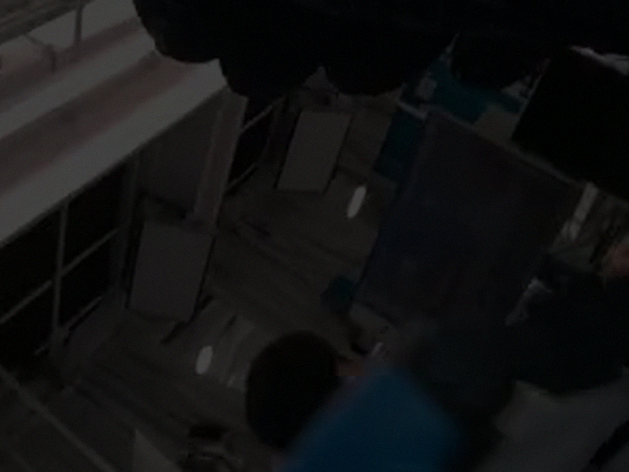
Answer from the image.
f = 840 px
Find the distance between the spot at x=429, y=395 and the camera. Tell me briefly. Looks like 19.8 cm.
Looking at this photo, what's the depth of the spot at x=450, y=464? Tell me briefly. Estimated at 19.8 cm.
